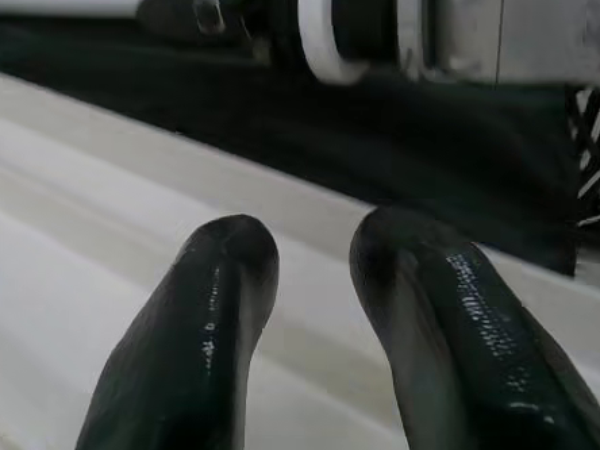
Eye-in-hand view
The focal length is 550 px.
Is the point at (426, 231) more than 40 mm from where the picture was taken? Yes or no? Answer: Yes.
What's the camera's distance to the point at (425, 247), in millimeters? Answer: Approximately 77 mm.
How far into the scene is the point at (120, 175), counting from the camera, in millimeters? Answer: Estimated at 224 mm.
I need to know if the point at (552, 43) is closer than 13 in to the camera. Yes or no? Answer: Yes.
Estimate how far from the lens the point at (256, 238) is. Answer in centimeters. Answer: Maybe 9 cm.
